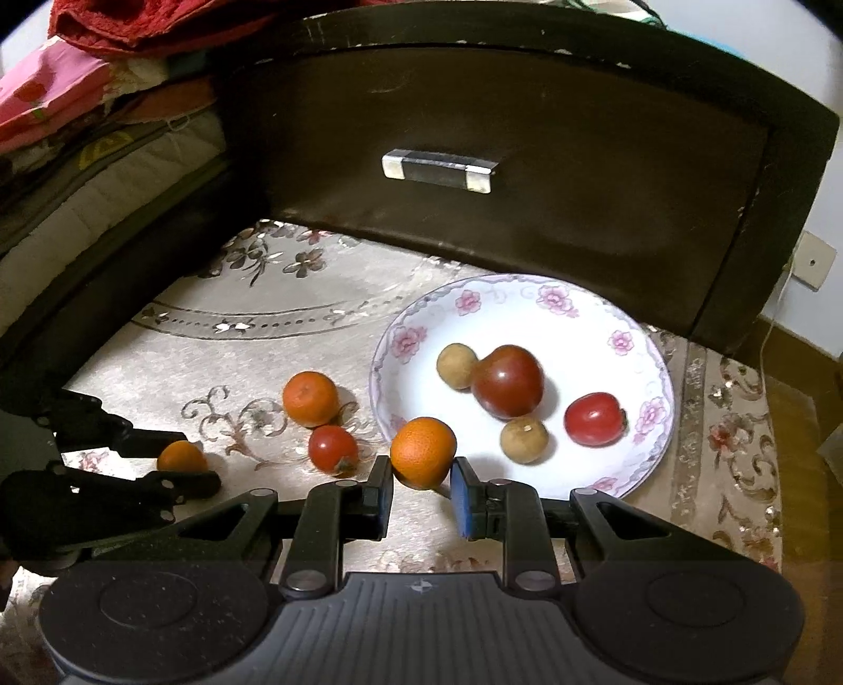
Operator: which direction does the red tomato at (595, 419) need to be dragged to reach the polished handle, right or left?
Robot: left
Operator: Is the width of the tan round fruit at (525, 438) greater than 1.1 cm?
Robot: yes
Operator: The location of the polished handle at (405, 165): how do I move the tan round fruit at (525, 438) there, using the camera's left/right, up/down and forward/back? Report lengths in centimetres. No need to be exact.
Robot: 7 cm to the left, 19 cm up, 7 cm forward
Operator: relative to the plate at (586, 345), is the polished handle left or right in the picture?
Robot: left
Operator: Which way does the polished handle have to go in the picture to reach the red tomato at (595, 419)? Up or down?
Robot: down
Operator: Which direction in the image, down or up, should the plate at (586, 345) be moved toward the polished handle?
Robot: up
